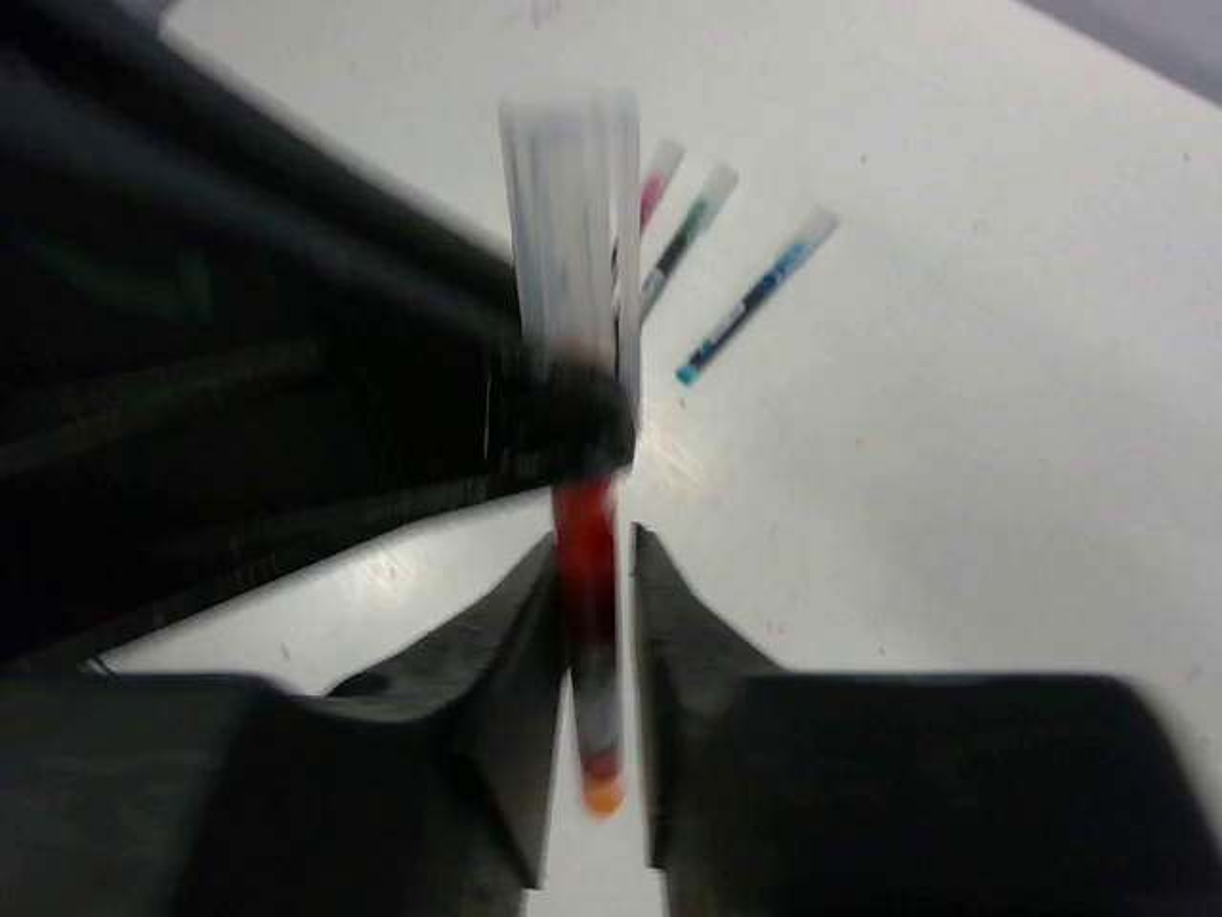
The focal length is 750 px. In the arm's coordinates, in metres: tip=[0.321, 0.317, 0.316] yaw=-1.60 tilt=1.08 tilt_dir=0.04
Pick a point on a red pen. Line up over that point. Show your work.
Red pen: pixel (590, 639)
Where the gripper would land: (598, 547)
Offset right in the picture ≈ 0.003 m
Offset up in the picture ≈ -0.017 m
Picture right, in the arm's axes = (cos(yaw), sin(yaw)) = (cos(-1.60), sin(-1.60)) = (-0.029, -1.000)
Picture up, in the arm's axes = (-sin(yaw), cos(yaw)) = (1.000, -0.029)
Move = offset right * picture right + offset up * picture up = 0.003 * (-0.029, -1.000) + (-0.017) * (1.000, -0.029) = (-0.017, -0.003) m
Target = tip + move = (0.321, 0.317) + (-0.017, -0.003) = (0.304, 0.314) m
Distance to move = sqrt((-0.017)^2 + (-0.003)^2) = 0.017 m
Lined up before the move (within 0.02 m)? 0.017 < 0.02, so yes
